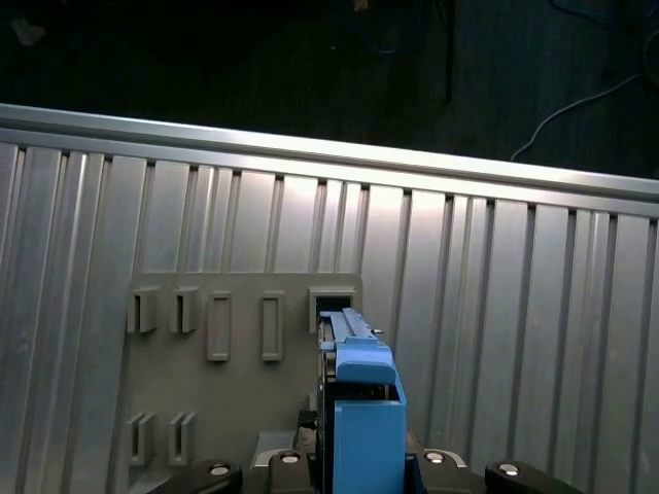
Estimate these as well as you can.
The camera's distance to point (580, 102) comes out to 46.5 in.
The grey slotted tray at (238, 412) is at a depth of 14.1 in.
Point (307, 294) appears at a camera distance of 14.2 in.
The segment joining the grey slotted tray at (238, 412) and point (42, 282) has a length of 8.3 in.
Given point (482, 300) and point (214, 87), the farther one from the lens is point (214, 87).
